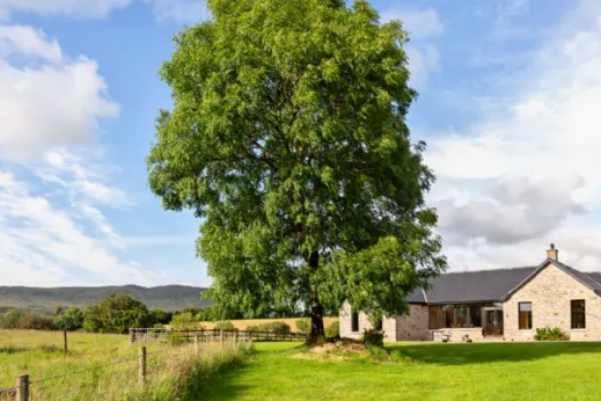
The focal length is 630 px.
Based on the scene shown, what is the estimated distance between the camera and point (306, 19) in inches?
968

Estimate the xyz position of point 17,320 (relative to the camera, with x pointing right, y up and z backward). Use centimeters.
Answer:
(-3247, -1377, -7381)

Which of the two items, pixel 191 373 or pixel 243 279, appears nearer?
pixel 191 373

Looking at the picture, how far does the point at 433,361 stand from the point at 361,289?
4903 mm

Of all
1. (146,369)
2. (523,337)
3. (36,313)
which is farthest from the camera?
(36,313)

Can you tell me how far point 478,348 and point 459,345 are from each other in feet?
11.0

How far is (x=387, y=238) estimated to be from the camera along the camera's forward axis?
75.1 feet

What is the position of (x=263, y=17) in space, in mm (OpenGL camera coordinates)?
(-1475, 7280, -25261)

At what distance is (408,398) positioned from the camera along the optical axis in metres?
14.6

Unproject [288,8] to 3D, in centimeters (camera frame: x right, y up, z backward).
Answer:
(-45, 747, -2464)

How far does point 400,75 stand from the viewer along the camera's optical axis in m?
23.9

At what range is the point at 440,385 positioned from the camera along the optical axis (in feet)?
54.9

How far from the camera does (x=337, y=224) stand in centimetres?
2432

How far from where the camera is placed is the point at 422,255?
2536 centimetres

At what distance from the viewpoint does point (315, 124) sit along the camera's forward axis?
2280 cm

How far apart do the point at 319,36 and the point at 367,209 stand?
711 cm

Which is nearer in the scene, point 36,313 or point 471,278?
point 471,278

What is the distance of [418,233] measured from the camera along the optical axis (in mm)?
24739

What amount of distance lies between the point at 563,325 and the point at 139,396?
113 ft

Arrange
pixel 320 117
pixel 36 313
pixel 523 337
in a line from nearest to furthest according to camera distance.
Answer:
pixel 320 117 < pixel 523 337 < pixel 36 313

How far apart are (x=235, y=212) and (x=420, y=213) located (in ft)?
25.7

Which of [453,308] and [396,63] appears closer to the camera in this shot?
[396,63]

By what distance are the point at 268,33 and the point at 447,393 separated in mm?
14760
